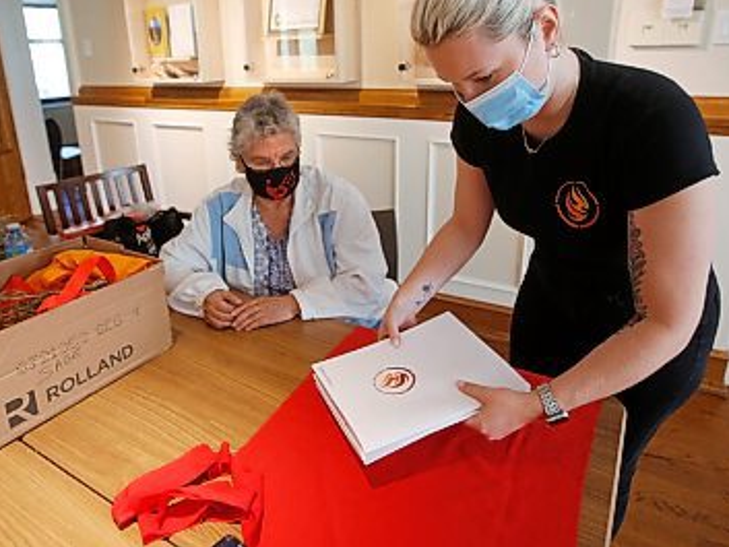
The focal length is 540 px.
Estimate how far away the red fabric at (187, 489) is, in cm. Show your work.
Opposite edges: (111, 506), (263, 506)
Actual size ≈ 19.7 cm
Size in the image = 263 − 111 = 152 px
Distance = focal length × actual size / size in the image = 540 × 19.7 / 152 = 70.0 cm
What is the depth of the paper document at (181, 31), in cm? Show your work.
Opposite edges: (178, 3), (184, 60)
Actual size ≈ 30.8 cm
Size in the image = √((184 − 178)² + (60 − 3)²) = 57 px
Distance = focal length × actual size / size in the image = 540 × 30.8 / 57 = 291.8 cm
